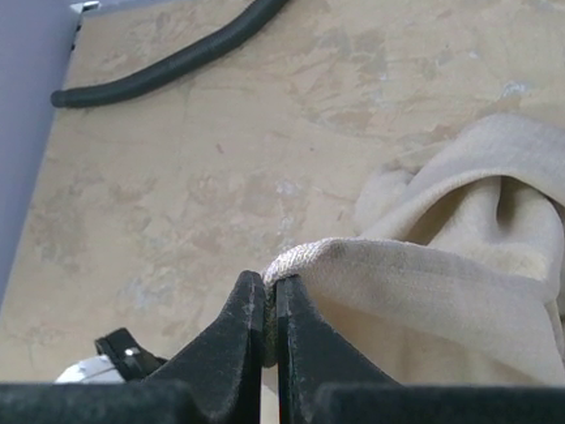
Compare the depth of pixel (544, 422) and pixel (540, 107). Which is farther?
pixel (540, 107)
Check: pixel (86, 73) nearer than 50 cm to camera? Reply YES or NO.
NO
Depth to pixel (564, 146), please. [cm] Just the number.
34.6
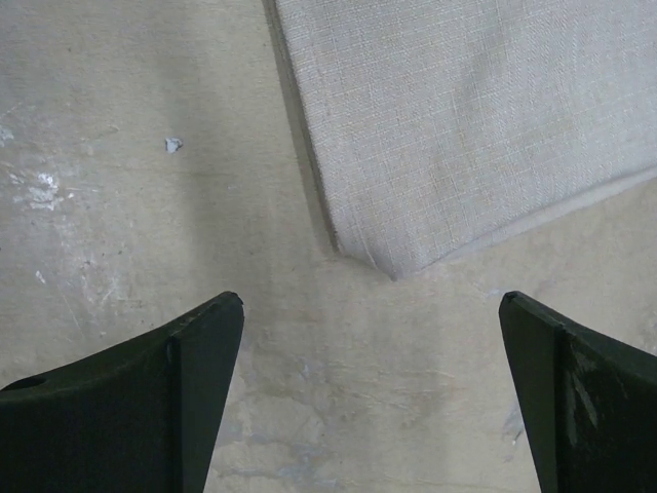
Compare the depth of pixel (416, 115) and pixel (634, 393). Which is farther?
pixel (416, 115)
Check: pixel (64, 61) nearer than 12 cm to camera? Reply YES or NO.
NO
Depth to pixel (226, 164), please. [cm] Just the number.
17.4
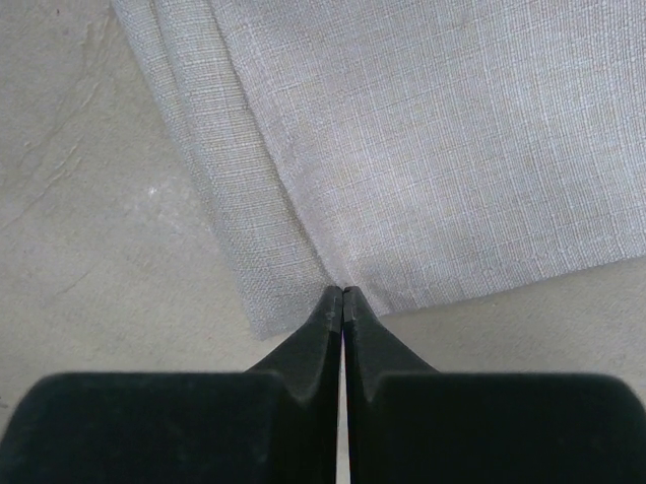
Compare the depth of pixel (575, 180) and pixel (322, 462). Which is farther?
pixel (575, 180)
Check: pixel (288, 177) nearer than 20 cm to camera? Reply YES or NO.
YES
Depth to pixel (171, 287), please. [cm] Just the number.
17.5
